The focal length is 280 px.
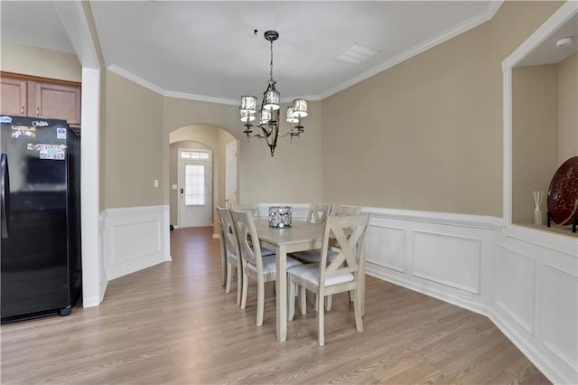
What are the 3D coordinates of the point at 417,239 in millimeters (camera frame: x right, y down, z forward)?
(1466, 530, 3240)

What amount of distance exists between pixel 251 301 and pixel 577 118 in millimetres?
3104

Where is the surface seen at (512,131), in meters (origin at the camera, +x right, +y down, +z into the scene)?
(1.80, -0.49, 2.29)

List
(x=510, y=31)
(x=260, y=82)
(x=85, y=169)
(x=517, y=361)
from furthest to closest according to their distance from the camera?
(x=260, y=82)
(x=85, y=169)
(x=510, y=31)
(x=517, y=361)

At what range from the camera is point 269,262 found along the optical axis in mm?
2650

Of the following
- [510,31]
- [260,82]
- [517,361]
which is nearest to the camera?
[517,361]

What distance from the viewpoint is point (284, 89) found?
4578 millimetres

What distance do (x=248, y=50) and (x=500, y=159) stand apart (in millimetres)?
2756

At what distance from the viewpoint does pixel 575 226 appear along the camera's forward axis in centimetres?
176

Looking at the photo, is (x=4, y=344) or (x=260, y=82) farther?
(x=260, y=82)

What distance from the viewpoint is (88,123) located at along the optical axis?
2.76 m

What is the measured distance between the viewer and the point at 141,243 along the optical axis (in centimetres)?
410

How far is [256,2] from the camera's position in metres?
2.40

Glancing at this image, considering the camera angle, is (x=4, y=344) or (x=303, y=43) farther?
(x=303, y=43)

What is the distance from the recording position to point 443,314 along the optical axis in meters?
2.62

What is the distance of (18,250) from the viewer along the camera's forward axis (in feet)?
7.79

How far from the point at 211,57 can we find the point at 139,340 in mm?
3031

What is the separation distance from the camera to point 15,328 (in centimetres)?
234

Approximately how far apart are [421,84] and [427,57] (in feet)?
0.93

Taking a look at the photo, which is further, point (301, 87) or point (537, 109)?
point (301, 87)

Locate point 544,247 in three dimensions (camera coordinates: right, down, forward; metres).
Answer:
(1.67, 0.36, 1.86)

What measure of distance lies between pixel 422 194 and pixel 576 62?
161 cm

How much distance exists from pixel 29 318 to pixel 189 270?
5.78 feet
